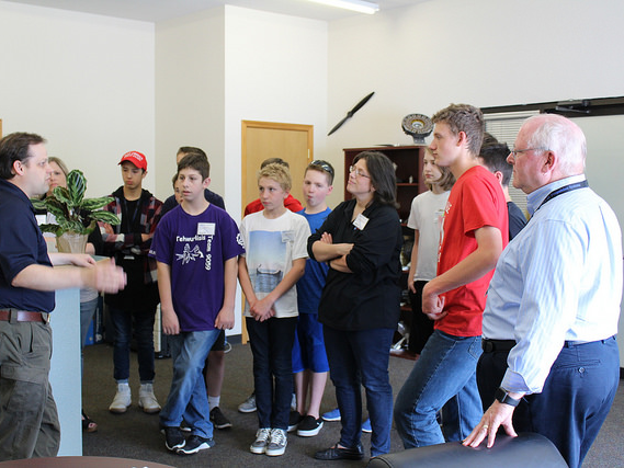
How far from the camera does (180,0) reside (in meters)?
6.04

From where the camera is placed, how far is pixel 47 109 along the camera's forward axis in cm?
623

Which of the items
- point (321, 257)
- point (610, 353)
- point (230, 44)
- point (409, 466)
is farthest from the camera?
point (230, 44)

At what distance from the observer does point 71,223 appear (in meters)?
3.02

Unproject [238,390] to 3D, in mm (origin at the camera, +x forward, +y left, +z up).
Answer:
(4698, 524, -1118)

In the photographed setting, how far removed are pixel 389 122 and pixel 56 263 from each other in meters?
4.29

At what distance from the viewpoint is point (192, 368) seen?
3.35 meters

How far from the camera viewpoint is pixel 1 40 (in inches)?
233

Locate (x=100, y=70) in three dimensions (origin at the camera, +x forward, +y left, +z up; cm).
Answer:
(655, 211, 163)

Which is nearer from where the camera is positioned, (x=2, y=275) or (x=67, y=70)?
(x=2, y=275)

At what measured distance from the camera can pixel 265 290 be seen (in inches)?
141

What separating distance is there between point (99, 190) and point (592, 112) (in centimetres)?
457

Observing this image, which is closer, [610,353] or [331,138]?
[610,353]

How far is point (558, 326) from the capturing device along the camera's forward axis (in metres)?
1.66

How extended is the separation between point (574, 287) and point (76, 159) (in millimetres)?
5660

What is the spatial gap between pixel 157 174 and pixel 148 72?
1070 millimetres

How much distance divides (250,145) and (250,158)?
0.13m

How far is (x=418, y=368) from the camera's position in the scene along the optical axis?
247 centimetres

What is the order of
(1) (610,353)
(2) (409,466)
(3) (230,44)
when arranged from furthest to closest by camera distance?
(3) (230,44), (1) (610,353), (2) (409,466)

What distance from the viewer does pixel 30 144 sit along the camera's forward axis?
2.45 metres

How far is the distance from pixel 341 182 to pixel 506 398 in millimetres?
5263

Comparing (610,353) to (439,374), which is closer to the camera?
(610,353)

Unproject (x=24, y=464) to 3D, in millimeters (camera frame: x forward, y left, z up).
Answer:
(1518, 666, -534)
